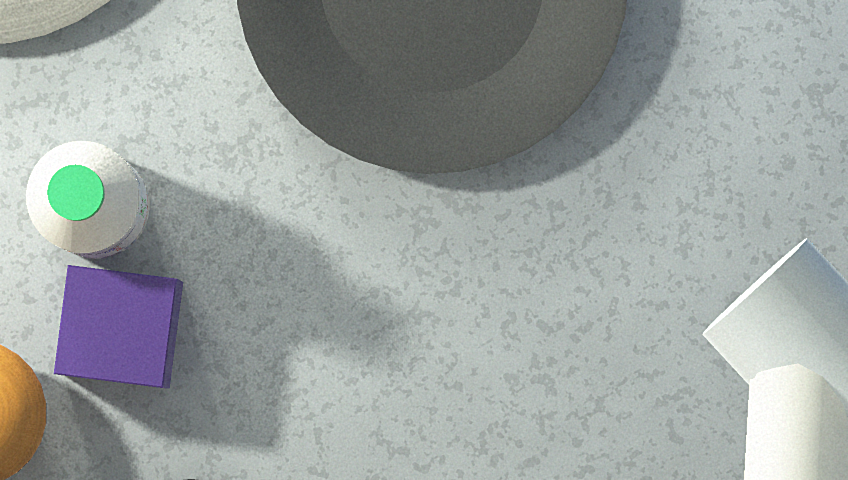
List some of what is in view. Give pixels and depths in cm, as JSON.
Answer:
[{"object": "block", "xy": [118, 326], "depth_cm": 219.7}]

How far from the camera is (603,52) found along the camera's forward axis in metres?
2.24

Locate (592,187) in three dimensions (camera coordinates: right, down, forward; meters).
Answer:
(0.097, -0.030, 2.262)

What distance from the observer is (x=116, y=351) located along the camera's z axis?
2.20 metres

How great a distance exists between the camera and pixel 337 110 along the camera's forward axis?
2.25m

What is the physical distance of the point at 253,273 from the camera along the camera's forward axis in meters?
2.26

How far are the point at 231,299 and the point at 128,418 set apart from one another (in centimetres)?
9.0

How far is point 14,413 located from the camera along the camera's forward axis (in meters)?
2.19

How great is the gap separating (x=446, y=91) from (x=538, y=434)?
203 mm

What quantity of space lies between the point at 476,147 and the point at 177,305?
7.56 inches

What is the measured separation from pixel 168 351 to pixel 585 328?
0.24 metres

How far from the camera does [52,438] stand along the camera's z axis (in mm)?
2256

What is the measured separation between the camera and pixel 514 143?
7.352ft

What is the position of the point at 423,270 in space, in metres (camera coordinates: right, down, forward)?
(0.000, 0.017, 2.260)

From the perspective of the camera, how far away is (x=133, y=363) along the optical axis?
219.6cm
